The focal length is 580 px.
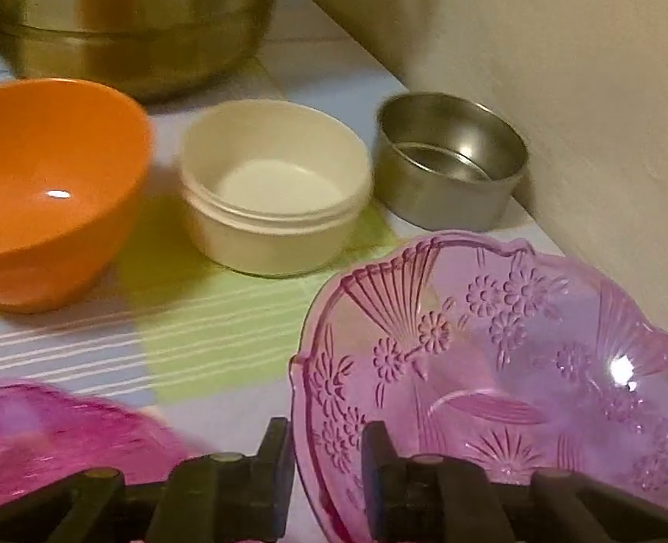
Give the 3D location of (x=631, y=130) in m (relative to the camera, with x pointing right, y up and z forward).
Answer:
(0.198, 0.095, 0.344)

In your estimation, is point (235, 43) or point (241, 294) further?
point (235, 43)

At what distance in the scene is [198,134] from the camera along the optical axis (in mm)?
350

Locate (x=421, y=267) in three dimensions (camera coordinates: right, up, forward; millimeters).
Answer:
(35, 2, 228)

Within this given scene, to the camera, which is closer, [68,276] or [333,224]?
[68,276]

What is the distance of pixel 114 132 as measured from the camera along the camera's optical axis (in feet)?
1.021

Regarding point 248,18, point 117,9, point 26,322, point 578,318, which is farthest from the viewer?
point 248,18

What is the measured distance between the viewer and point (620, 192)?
0.364 m

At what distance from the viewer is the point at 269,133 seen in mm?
394

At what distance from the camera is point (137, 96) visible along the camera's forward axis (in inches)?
16.60

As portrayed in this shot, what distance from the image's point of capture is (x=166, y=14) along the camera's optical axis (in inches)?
14.74

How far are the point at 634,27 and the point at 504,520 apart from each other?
355 millimetres

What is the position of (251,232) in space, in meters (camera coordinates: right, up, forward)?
(-0.044, 0.021, 0.309)

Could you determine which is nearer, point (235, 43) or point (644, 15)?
point (644, 15)

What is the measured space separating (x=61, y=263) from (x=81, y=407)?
72 mm

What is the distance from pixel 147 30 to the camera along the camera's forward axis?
0.377 m

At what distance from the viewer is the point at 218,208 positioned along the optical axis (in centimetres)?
30.6

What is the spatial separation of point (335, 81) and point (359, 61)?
2.20 inches

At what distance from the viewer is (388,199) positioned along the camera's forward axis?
0.398 metres

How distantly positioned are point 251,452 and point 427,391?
9.4 cm

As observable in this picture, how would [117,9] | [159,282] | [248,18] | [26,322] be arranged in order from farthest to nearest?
[248,18], [117,9], [159,282], [26,322]

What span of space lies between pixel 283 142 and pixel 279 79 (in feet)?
0.435

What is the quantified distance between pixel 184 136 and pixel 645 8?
0.303 meters
